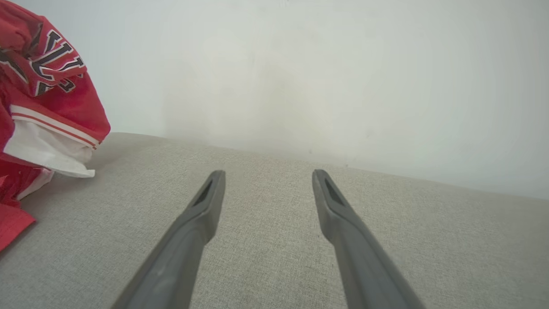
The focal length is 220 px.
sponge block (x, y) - Not in view
sensor-to-wall at (347, 82) distance - 0.42 meters
